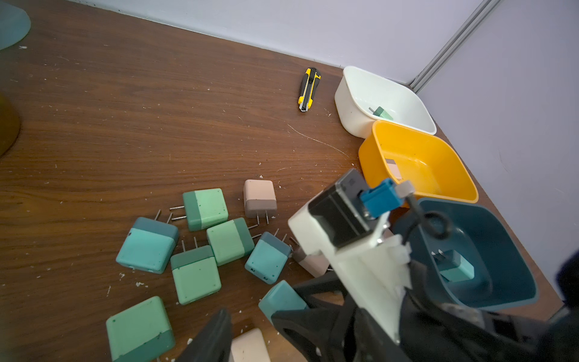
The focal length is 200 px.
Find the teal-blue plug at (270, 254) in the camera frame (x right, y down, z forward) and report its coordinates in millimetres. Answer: (-23, 64, 241)
